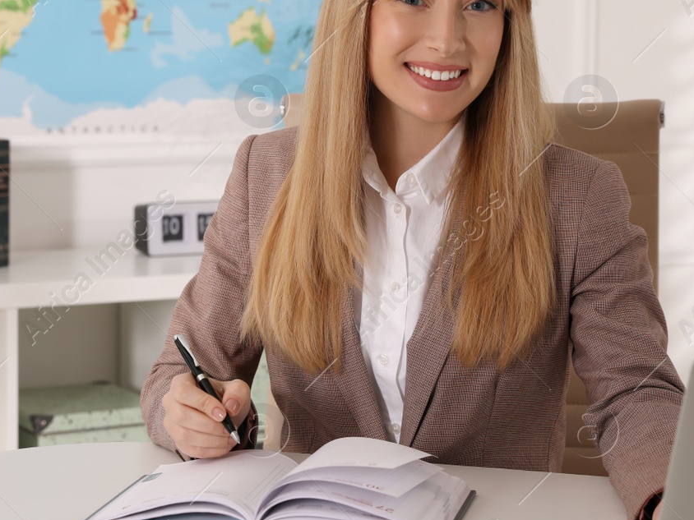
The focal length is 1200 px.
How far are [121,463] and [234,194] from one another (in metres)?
0.45

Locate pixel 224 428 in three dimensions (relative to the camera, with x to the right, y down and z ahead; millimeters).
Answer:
(-136, 187, 1341)

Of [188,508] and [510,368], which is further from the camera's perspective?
[510,368]

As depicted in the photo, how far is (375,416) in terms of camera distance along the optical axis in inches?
60.6

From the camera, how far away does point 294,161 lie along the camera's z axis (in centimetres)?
166

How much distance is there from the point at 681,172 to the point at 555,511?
2.50 meters

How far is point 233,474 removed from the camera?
1.24 meters

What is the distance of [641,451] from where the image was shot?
49.3 inches

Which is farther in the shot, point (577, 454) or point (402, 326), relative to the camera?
point (577, 454)

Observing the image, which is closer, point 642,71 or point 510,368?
point 510,368

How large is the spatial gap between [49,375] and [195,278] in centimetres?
142

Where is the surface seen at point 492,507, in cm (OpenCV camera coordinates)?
(15, 26, 124)

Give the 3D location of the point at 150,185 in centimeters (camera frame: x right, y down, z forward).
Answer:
(-49, -19, 303)

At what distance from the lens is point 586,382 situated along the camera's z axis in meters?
1.49

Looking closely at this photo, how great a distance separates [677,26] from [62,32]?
176 cm

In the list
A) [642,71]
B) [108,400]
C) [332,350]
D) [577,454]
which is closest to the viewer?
[332,350]

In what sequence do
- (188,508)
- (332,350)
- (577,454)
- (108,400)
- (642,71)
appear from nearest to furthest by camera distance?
(188,508) < (332,350) < (577,454) < (108,400) < (642,71)

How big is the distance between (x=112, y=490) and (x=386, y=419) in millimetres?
393

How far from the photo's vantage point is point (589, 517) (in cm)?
121

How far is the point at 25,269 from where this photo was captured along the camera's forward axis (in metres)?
2.64

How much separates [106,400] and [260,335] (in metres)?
1.21

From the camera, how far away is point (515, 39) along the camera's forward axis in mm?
1619

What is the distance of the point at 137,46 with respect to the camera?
2.96 metres
